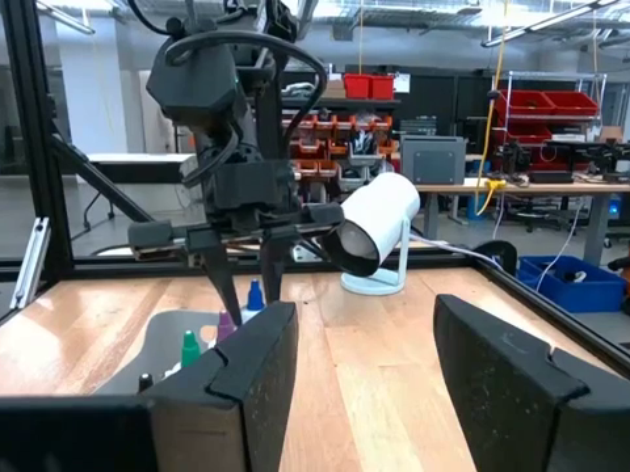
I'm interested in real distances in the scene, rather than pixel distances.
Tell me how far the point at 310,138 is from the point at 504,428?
212.7cm

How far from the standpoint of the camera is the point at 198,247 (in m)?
0.34

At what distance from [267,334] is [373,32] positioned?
15.903 ft

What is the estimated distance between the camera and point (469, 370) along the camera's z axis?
8.5cm

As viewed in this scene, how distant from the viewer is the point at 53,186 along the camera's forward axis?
0.64 metres

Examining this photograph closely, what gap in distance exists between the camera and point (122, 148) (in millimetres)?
4452

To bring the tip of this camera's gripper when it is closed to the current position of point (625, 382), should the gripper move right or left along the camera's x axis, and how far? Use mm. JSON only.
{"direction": "right", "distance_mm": 33}

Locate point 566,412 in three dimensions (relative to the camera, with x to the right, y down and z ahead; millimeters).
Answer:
(35, 24, 57)

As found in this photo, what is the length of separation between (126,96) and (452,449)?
481.4 centimetres

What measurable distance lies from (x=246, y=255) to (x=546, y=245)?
3.13 m

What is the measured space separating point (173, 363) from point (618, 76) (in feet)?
18.16

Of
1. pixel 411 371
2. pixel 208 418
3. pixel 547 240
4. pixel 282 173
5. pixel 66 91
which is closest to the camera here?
pixel 208 418

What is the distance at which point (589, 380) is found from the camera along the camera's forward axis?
62mm

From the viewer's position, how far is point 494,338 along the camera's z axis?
7.8 centimetres

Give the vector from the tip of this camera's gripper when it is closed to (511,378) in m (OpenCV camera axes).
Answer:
(0.019, 0.005, -0.039)

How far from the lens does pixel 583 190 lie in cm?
221.2

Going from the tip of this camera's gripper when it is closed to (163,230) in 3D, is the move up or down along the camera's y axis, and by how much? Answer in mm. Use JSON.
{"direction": "up", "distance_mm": 24}

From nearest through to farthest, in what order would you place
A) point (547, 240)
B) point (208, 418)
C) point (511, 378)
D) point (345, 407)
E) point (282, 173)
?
point (208, 418) → point (511, 378) → point (282, 173) → point (345, 407) → point (547, 240)

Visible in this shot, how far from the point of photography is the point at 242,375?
0.211ft

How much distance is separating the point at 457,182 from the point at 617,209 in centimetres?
213.4

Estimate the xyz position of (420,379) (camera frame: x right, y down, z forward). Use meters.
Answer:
(0.105, 0.143, 0.418)

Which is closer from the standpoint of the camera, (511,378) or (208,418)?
(208,418)

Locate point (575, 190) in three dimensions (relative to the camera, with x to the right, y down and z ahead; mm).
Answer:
(1381, -240, 2206)

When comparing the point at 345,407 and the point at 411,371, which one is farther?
the point at 411,371

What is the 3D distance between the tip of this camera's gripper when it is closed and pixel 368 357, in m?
0.37

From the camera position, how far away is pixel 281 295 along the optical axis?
623 mm

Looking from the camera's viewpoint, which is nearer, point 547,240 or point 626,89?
point 547,240
